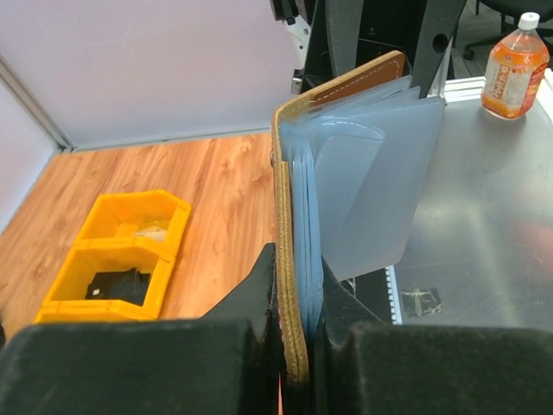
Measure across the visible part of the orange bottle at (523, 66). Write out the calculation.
True size ~ 10.4 cm
Opposite edges: (490, 54), (542, 74)
Size in pixels = sqrt((542 - 490)**2 + (74 - 54)**2) = 56 px
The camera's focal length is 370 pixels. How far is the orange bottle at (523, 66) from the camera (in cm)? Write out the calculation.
Distance = focal length * true size / size in pixels = 370 * 10.4 / 56 = 68.7 cm
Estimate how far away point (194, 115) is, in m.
0.980
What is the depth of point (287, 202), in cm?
9.6
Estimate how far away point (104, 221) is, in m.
0.734
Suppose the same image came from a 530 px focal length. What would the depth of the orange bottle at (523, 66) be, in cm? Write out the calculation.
Distance = focal length * true size / size in pixels = 530 * 10.4 / 56 = 98.4 cm
